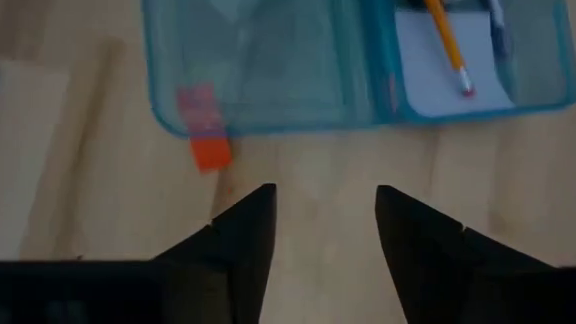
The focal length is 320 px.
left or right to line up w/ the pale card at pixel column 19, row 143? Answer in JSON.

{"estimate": "left"}

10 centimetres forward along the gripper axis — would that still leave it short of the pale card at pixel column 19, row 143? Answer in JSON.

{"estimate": false}

